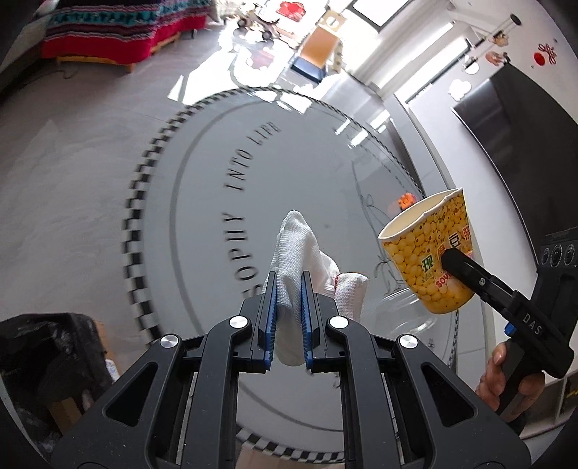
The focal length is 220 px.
### how much behind the white glove located at (296, 249) is pixel (299, 74)
a: 47.9 centimeters b: 162.9 centimeters c: 88.3 centimeters
b

### how much behind pixel (264, 134) is pixel (414, 117)
a: 144.3 centimeters b: 217.3 centimeters
a

### how much behind pixel (260, 188) is pixel (421, 73)
a: 106.4 centimeters b: 204.6 centimeters c: 55.4 centimeters d: 393.3 centimeters
b

### If I'm looking through this camera, how far away is pixel (172, 329)?
a: 16.4 centimeters b: 23.6 centimeters
a

### distance from camera to pixel (238, 403)?
a: 29.9 centimeters b: 16.0 centimeters c: 8.5 centimeters
b

### I want to know how far the white glove located at (296, 249) is from pixel (172, 329).
a: 14.0 centimeters b: 7.5 centimeters
a

